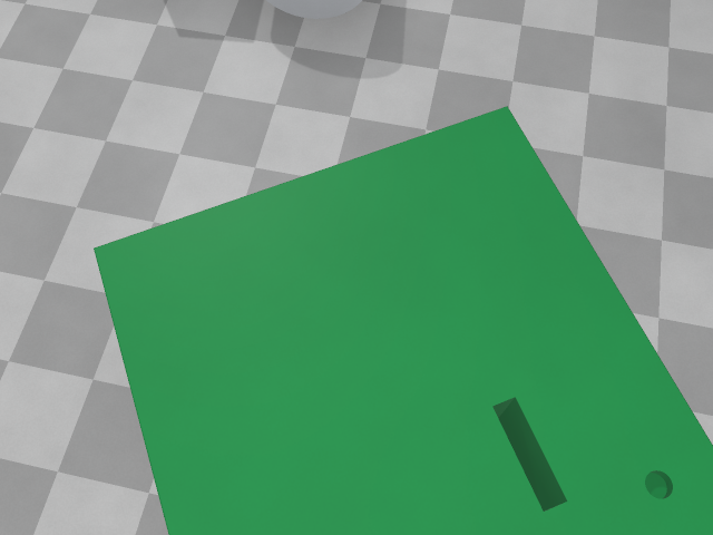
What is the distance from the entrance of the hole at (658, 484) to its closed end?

Around 0.5 cm

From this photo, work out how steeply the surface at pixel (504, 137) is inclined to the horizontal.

Around 0 deg

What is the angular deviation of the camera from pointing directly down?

Around 25 deg

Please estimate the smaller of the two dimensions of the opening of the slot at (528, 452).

Around 0.8 cm

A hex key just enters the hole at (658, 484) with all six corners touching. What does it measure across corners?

Around 0.9 cm

